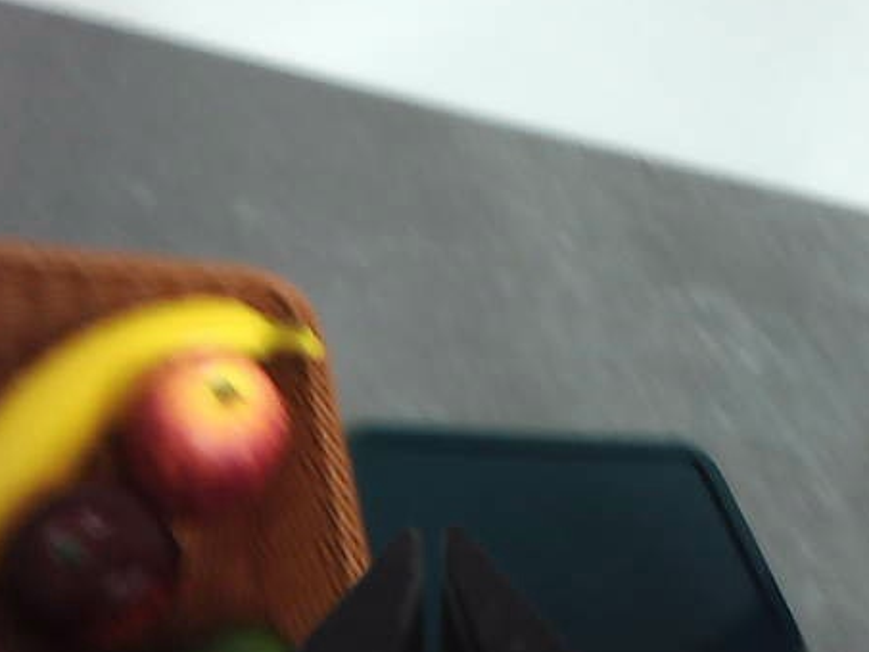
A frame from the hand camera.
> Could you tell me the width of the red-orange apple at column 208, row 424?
Close to 69 mm.
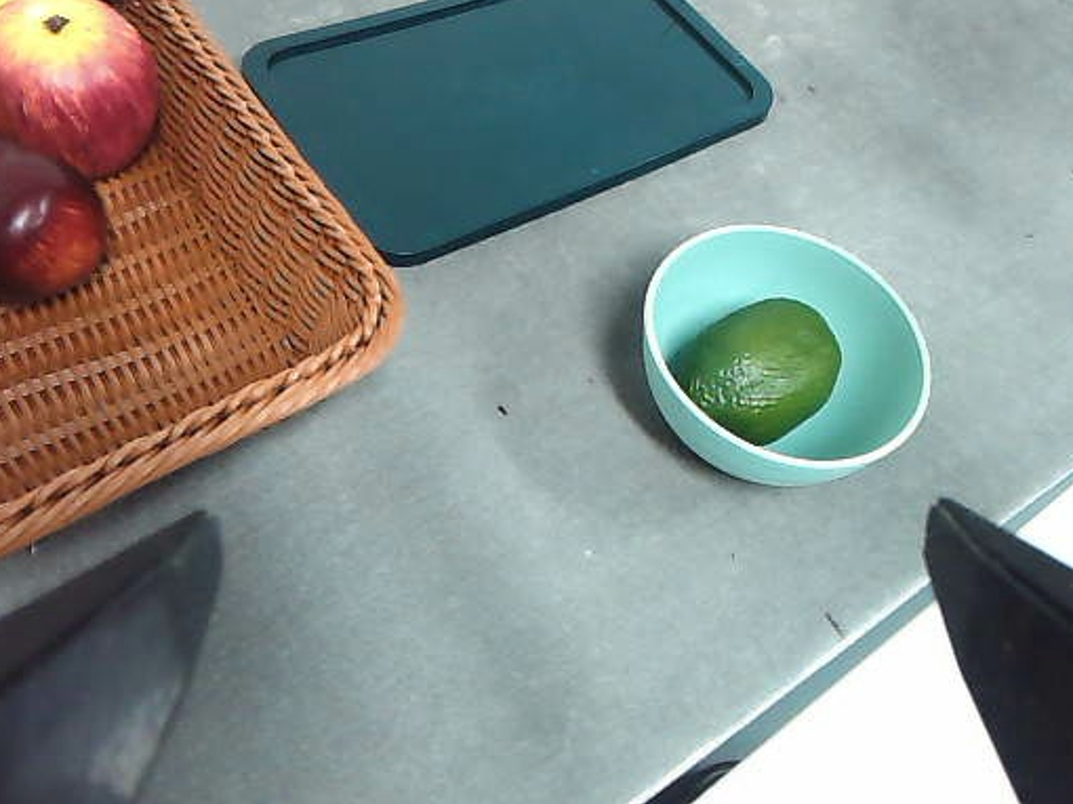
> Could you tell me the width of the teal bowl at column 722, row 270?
Close to 120 mm.
